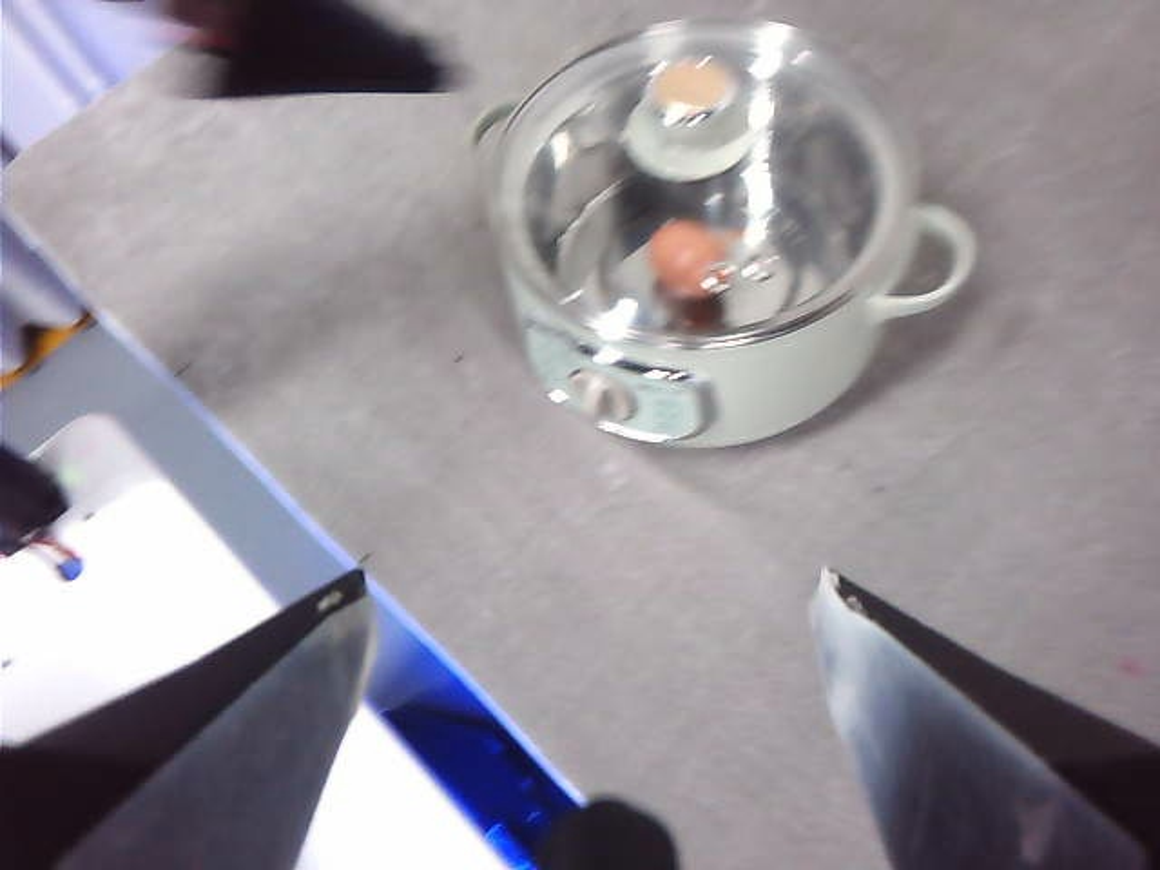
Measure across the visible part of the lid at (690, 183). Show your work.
Physical span ≈ 23.5 cm
Endpoints: (495, 183), (914, 183)
Span in pixels = 914 - 495 = 419 px
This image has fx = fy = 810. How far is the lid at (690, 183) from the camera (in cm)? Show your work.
Depth = focal length × physical span / span in pixels = 810 × 23.5 / 419 = 45.4 cm
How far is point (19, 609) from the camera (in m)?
0.535
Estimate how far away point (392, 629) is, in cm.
50.8
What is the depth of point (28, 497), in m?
0.538
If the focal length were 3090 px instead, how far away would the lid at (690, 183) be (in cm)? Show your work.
Depth = focal length × physical span / span in pixels = 3090 × 23.5 / 419 = 173.3 cm
